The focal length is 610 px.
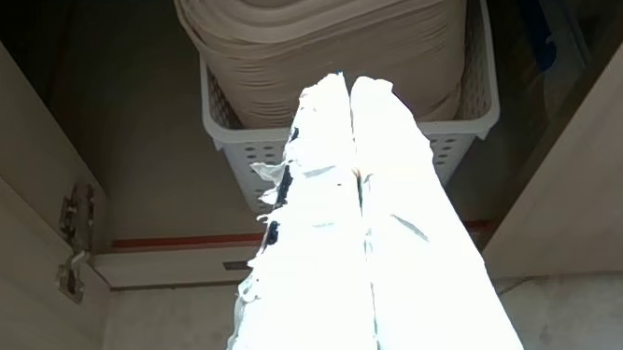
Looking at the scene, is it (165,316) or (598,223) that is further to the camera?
(165,316)

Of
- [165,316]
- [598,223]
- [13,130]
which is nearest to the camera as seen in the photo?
[13,130]

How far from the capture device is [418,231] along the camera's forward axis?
0.275ft

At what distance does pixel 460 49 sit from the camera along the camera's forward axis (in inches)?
22.10

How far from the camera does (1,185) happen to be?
1.469 feet

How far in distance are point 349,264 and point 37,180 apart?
0.501 meters

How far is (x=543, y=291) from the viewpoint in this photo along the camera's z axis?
0.746 meters

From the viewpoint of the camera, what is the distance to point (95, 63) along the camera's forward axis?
32.19 inches

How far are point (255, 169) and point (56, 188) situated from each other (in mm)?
186

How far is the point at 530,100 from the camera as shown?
61.4cm

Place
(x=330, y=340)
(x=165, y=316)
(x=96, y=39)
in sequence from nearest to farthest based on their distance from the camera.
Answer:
(x=330, y=340) → (x=165, y=316) → (x=96, y=39)

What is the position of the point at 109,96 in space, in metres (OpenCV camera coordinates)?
(-0.268, -0.104, 0.793)

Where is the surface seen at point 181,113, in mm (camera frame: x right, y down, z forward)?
(-168, -80, 777)

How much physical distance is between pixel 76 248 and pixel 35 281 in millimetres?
78

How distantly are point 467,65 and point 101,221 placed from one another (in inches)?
16.75

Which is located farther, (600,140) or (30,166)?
(30,166)

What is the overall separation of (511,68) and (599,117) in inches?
10.42

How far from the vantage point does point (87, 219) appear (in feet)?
1.978

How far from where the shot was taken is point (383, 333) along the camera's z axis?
0.074 meters

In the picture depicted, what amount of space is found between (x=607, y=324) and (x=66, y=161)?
0.631 m

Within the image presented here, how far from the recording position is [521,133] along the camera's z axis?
0.643m

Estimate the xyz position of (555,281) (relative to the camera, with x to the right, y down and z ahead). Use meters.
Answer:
(0.296, 0.129, 0.752)

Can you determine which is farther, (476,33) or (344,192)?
(476,33)
